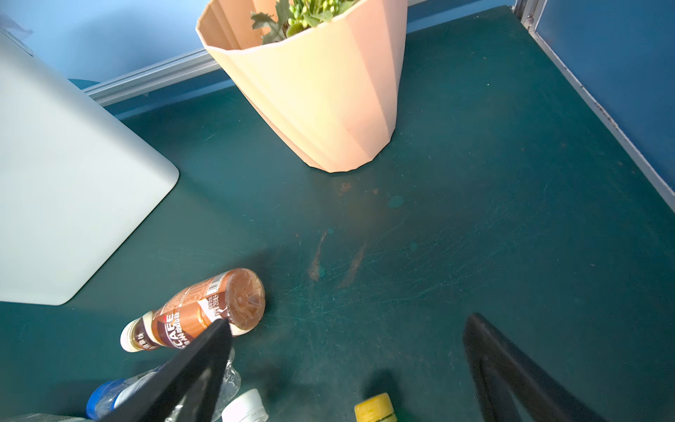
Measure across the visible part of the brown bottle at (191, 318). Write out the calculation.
Actual size ≈ 16.1 cm
Opposite edges: (121, 346), (264, 291)
Apparent size = √((264 − 121)² + (346 − 291)²) = 153 px
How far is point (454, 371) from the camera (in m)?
0.198
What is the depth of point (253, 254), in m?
0.301
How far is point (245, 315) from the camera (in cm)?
22.3
